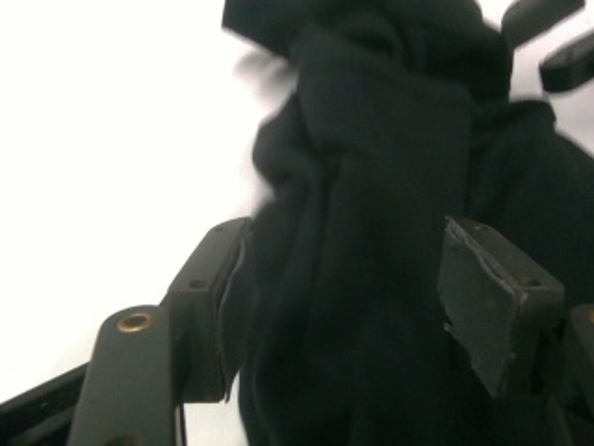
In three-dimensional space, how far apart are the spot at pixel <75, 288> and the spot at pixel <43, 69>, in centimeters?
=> Approx. 16.0 cm
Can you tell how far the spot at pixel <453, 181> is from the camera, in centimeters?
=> Approx. 18.2 cm
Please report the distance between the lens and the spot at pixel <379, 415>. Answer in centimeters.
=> Approx. 13.8 cm
